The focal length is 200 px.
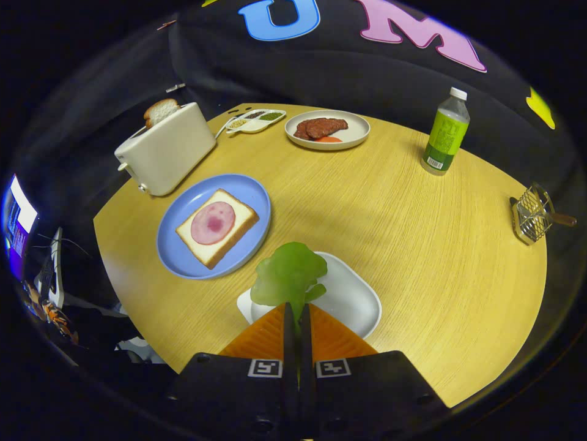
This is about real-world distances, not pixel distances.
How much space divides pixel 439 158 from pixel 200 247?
17.14 inches

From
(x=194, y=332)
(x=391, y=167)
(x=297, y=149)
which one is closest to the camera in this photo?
(x=194, y=332)

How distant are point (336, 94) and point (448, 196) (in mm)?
510

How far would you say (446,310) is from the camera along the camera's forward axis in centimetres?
17.4

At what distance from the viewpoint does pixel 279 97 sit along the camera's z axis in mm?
658

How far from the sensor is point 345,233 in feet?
0.890

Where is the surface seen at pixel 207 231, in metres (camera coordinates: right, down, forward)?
(-0.126, 0.018, 0.276)

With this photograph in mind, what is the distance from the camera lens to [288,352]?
3.06 inches

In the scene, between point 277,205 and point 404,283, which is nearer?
point 404,283

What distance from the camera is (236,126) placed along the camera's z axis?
1.719 feet

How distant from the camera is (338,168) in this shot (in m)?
0.356

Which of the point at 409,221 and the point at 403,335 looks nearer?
the point at 403,335

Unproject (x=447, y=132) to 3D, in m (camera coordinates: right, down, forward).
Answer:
(0.252, -0.172, 0.227)

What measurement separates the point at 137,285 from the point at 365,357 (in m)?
0.392

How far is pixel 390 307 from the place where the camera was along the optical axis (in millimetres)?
198

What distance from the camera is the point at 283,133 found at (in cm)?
47.4

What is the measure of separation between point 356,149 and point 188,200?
357mm

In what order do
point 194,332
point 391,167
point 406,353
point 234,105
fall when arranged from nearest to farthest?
1. point 406,353
2. point 194,332
3. point 391,167
4. point 234,105

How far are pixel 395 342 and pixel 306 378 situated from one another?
0.592ft

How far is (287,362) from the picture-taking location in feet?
0.223

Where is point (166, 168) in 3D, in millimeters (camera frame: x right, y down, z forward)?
(-269, -128, 349)

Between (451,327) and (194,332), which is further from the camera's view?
(194,332)

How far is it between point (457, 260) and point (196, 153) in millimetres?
568
